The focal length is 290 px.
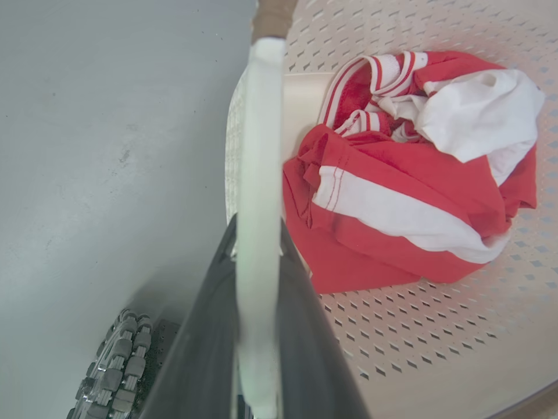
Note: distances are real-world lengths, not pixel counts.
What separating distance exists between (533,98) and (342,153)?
16.5cm

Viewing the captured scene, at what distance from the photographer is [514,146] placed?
25.3 cm

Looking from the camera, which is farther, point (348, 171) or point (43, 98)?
point (43, 98)

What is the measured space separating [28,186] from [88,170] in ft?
0.27

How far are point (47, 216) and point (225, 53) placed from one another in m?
0.33

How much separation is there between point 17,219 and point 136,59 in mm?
270

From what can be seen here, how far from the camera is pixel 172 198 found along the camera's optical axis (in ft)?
1.33

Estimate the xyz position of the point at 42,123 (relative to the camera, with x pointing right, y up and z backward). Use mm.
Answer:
(-310, 113, -348)

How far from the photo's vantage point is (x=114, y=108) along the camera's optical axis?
0.37m

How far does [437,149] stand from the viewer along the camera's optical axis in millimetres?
249

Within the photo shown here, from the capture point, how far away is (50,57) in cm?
33.7

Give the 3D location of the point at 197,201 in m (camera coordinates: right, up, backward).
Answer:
(-0.115, 0.011, -0.395)

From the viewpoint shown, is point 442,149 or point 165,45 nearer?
point 442,149

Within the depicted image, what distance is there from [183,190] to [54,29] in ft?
0.86

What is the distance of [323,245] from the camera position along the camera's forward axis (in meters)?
0.28

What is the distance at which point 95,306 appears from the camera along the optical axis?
413 millimetres

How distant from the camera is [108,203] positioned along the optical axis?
388mm

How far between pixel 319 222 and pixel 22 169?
0.39m

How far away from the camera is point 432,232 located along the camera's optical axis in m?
0.25

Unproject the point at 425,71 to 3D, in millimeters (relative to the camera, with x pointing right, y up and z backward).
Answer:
(128, 120, -249)

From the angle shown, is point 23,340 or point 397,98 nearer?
point 397,98
